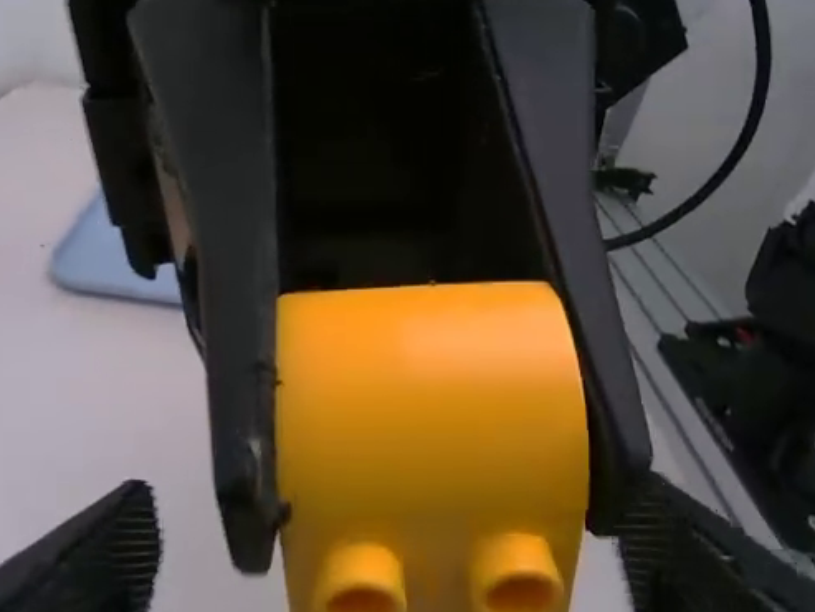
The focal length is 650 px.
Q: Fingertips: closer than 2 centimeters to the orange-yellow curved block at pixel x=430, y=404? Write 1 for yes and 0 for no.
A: 0
